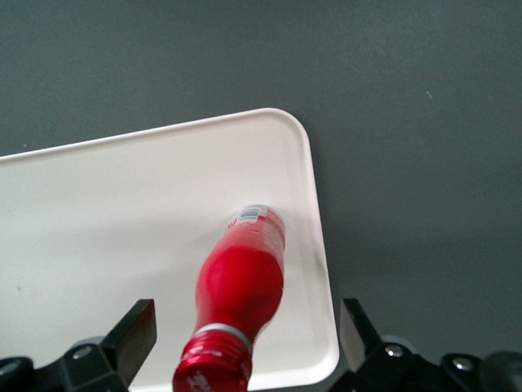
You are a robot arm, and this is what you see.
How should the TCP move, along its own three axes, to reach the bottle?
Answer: 0.1 cm left, 1.7 cm up, 0.9 cm back
